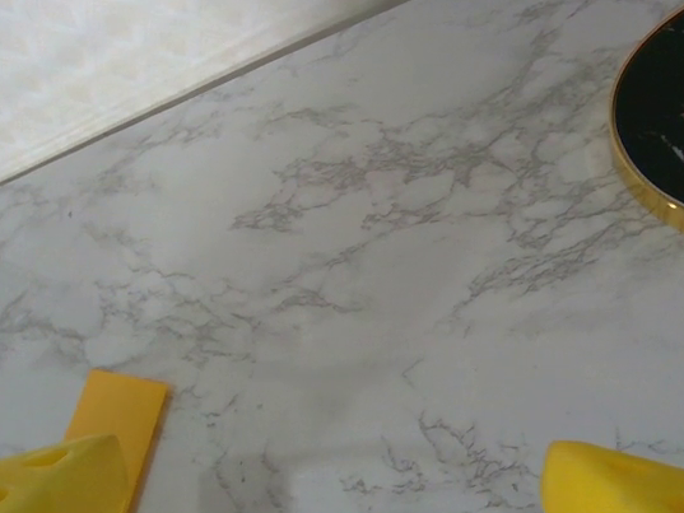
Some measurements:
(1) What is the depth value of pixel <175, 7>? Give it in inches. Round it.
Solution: About 17 in
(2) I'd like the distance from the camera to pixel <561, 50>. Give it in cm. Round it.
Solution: About 33 cm
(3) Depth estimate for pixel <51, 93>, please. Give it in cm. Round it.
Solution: About 50 cm
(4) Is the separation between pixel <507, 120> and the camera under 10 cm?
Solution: Nope
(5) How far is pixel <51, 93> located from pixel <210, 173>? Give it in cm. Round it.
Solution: About 21 cm
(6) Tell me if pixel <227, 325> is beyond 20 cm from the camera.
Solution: Yep
